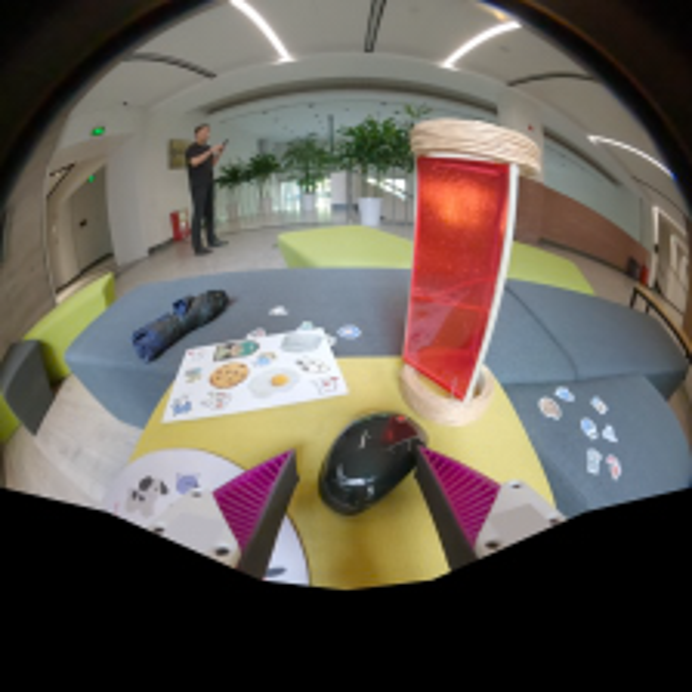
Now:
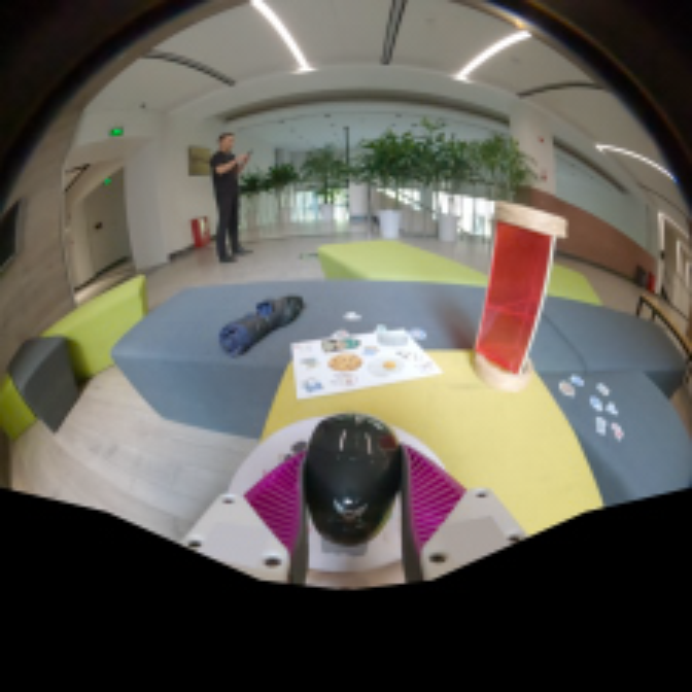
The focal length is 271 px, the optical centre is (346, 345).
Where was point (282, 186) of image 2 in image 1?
[264, 177]
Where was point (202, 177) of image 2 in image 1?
[181, 170]
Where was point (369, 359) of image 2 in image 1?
[257, 372]
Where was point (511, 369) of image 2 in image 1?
[453, 389]
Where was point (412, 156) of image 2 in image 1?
[393, 143]
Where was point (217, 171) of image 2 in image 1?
[192, 163]
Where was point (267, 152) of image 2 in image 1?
[250, 143]
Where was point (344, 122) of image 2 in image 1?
[328, 111]
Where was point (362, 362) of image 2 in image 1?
[247, 376]
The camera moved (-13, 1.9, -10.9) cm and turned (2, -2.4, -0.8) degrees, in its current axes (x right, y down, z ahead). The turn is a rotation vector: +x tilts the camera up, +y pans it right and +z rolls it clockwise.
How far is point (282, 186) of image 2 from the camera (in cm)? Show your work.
Match in image 1: (264, 177)
Lens distortion: too large to triangulate
Depth ≈ 516.2 cm
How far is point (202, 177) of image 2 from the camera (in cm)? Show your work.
Match in image 1: (181, 170)
Lens distortion: too large to triangulate
Depth ≈ 410.6 cm
